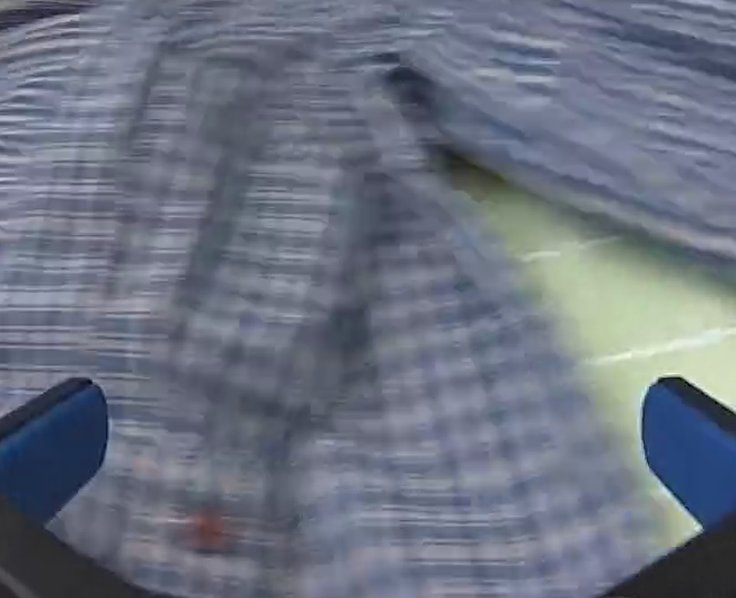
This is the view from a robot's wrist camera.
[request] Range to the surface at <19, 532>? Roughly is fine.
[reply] Roughly 7 cm.
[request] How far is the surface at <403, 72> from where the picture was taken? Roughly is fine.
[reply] I'd say 30 cm.
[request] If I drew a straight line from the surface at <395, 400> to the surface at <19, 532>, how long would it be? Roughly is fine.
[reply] Approximately 19 cm.
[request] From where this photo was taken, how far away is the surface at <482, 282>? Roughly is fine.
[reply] Maybe 27 cm.
